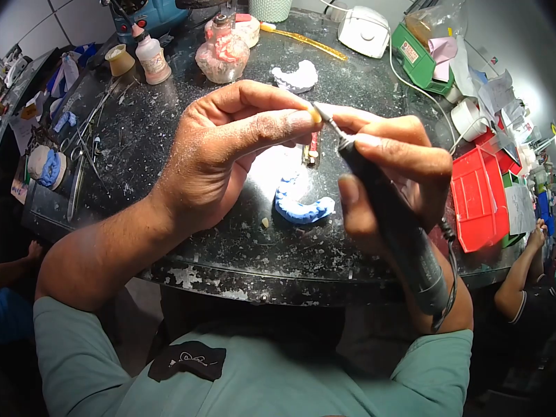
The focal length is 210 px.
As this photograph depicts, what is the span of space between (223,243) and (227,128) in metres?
0.14

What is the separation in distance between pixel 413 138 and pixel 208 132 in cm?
12.3

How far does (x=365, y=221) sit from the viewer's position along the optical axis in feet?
0.37

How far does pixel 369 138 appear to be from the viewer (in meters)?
0.10

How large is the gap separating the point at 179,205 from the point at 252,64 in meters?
0.28

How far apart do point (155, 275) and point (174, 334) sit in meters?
0.28

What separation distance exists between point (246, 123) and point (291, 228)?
0.15 meters

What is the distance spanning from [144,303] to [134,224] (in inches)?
39.55

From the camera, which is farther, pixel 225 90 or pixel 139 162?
pixel 139 162

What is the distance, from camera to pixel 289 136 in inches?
4.92

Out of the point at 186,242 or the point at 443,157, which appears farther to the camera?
the point at 186,242

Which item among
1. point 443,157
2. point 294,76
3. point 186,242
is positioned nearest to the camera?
point 443,157

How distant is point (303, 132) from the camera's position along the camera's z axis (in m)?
0.12

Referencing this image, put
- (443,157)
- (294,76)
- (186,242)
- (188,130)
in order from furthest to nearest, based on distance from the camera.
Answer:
(294,76), (186,242), (188,130), (443,157)

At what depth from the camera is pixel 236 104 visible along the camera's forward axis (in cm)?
13.3

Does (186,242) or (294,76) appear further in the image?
(294,76)

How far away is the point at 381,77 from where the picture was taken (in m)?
0.33

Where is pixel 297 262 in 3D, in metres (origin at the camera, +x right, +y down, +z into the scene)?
(0.022, 0.060, 0.234)

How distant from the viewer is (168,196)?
13.1 cm

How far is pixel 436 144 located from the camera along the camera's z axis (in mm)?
319

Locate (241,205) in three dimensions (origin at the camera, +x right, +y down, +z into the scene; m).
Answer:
(-0.040, -0.003, 0.237)

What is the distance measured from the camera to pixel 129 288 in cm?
85.0

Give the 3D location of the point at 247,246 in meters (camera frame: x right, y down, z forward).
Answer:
(-0.033, 0.041, 0.229)
